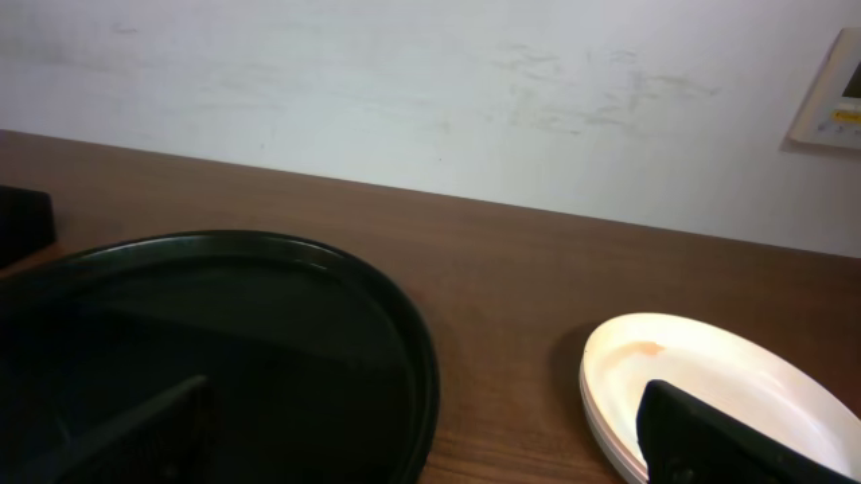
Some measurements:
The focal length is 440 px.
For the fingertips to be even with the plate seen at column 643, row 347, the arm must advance two hundred thirteen millimetres.
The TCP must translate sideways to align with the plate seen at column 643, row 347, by one hundred seventy-four millimetres to the right.
